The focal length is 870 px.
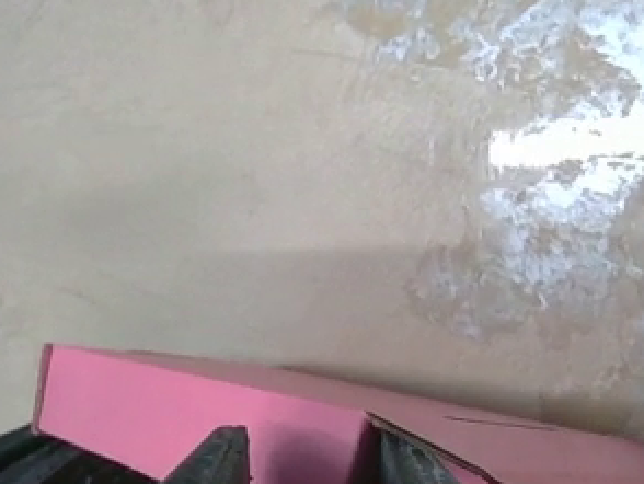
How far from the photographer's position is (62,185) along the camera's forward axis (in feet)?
1.219

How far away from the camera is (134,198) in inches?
13.17

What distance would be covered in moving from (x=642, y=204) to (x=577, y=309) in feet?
0.095

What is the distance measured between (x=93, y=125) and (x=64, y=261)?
61 mm

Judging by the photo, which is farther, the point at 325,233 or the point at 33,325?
the point at 33,325

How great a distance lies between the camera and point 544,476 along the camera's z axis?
14.7 cm

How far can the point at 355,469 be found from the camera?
0.142 meters

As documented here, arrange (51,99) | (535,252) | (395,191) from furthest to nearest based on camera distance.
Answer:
1. (51,99)
2. (395,191)
3. (535,252)

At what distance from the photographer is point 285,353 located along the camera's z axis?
278mm

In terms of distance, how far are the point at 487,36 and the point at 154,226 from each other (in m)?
0.152

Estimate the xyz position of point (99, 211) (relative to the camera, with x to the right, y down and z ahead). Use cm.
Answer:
(-9.0, -1.2, 35.1)

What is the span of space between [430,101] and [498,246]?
44 mm

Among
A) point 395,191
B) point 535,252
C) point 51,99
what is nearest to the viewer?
point 535,252

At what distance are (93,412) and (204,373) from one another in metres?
0.041

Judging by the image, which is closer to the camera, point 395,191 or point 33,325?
point 395,191

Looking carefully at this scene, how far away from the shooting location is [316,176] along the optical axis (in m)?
0.268

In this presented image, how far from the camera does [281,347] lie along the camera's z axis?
27.9 centimetres

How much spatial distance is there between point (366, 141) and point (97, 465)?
0.118m

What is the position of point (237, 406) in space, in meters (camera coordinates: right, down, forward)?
(-0.016, 0.032, 0.165)

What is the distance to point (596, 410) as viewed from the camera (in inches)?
8.03

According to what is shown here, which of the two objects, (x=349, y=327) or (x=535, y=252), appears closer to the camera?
(x=535, y=252)

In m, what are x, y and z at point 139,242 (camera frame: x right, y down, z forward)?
(-0.070, 0.001, 0.333)

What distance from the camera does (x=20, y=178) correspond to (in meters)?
0.396
